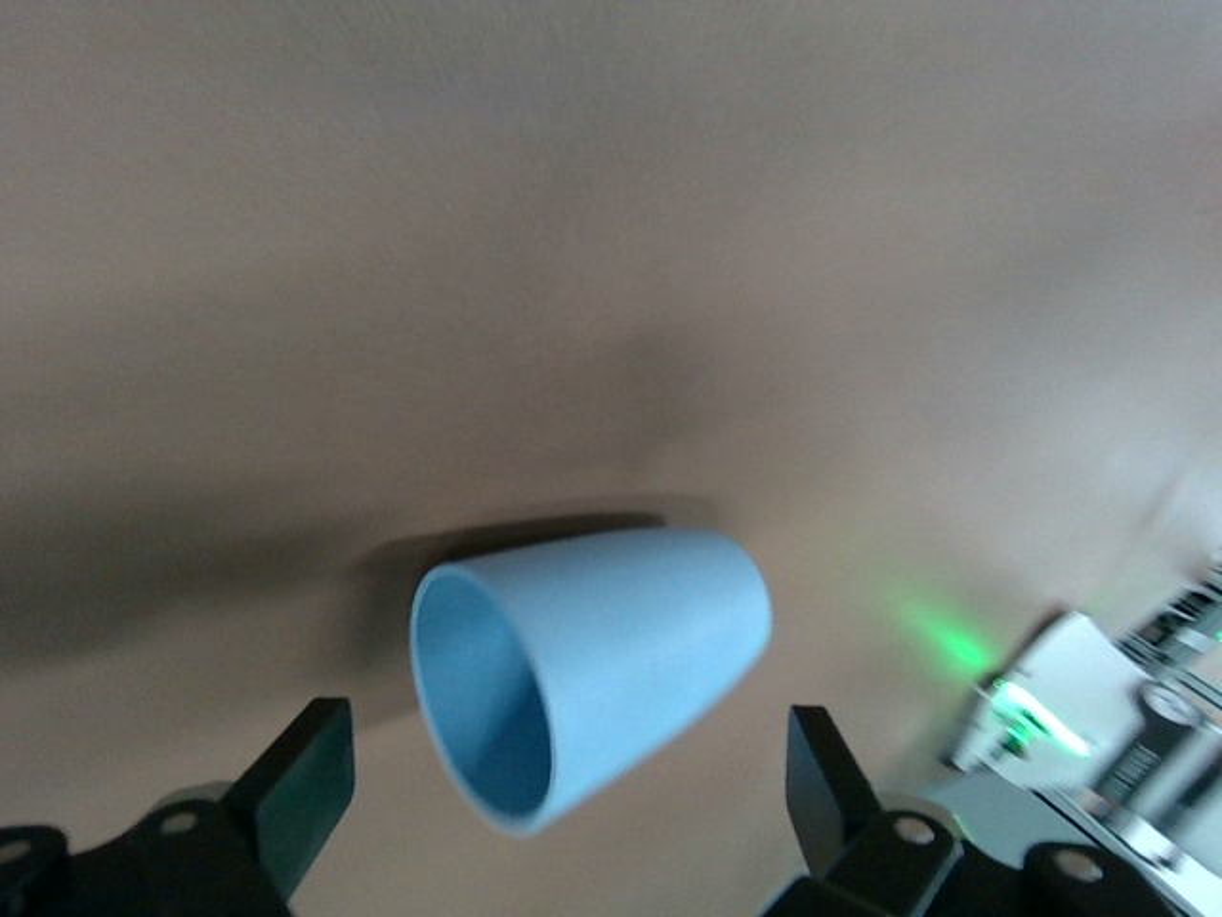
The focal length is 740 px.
Operator: Report the longest visible dimension of the light-blue cup @ (x=566, y=658).
Robot: 104 millimetres
Operator: From this photo, how wide is the light-blue cup @ (x=566, y=658)?
Robot: 63 millimetres
